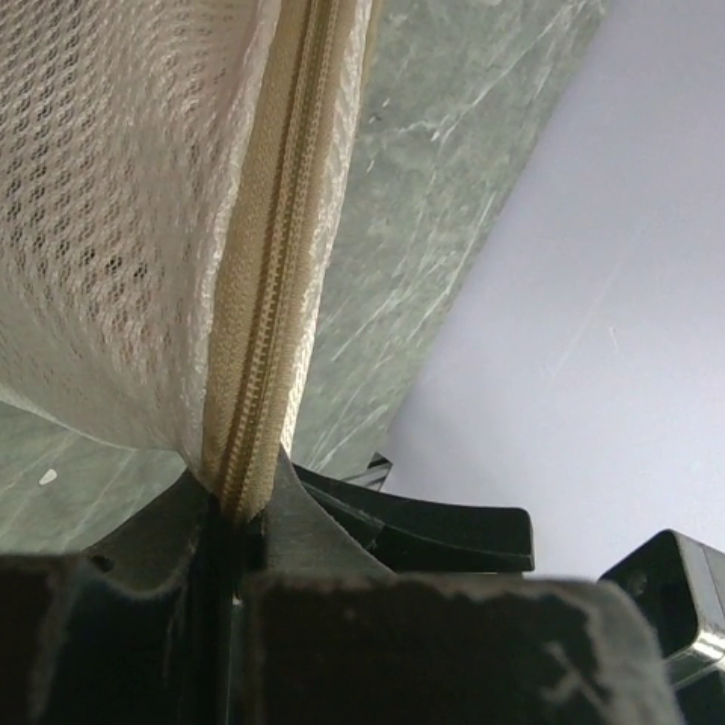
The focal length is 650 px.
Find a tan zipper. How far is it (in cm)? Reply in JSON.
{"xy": [266, 263], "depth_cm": 9.4}
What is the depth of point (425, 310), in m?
0.599
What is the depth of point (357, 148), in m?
0.387
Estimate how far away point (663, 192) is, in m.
0.589
